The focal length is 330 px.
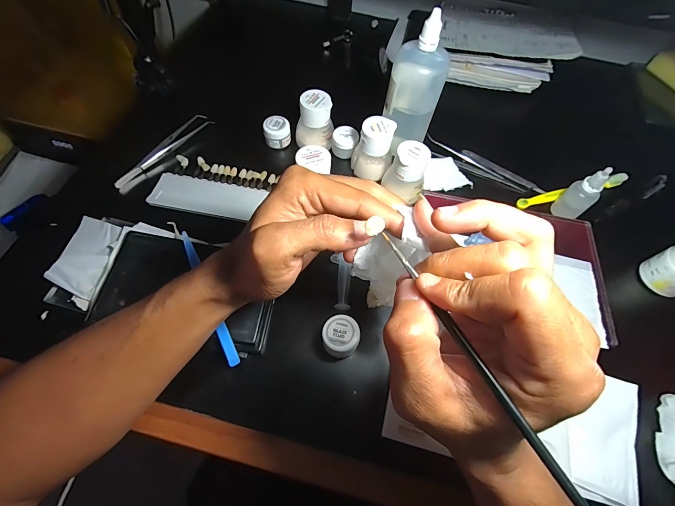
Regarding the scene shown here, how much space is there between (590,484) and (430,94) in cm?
39.0

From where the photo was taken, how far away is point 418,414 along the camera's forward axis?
5.63 inches

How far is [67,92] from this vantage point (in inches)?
22.75

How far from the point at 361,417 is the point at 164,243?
0.247 meters

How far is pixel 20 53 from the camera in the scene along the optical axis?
0.760m

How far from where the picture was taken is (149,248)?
1.050ft

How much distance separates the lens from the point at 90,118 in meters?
0.605

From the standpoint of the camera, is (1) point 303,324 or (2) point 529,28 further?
(2) point 529,28

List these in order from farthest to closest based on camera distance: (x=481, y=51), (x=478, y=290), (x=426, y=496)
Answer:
1. (x=481, y=51)
2. (x=426, y=496)
3. (x=478, y=290)

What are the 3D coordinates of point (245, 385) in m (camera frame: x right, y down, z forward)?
(-0.083, 0.119, 0.295)

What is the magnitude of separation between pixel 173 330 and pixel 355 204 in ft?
0.490

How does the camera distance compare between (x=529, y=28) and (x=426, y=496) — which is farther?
(x=529, y=28)

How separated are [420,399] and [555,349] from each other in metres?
0.056

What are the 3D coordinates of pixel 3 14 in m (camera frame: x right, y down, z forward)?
(-0.702, -0.502, 0.690)

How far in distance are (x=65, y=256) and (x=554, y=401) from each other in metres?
0.411

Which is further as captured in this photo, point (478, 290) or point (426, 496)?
point (426, 496)

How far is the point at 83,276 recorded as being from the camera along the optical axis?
12.64 inches

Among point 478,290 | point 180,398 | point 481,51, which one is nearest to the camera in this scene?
point 478,290

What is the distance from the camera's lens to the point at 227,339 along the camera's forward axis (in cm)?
28.8

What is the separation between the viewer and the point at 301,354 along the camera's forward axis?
310 millimetres

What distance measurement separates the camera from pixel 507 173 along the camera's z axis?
427 millimetres

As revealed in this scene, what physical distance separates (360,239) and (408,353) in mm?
75

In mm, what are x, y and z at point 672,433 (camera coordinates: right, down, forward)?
(281, 151, 275)
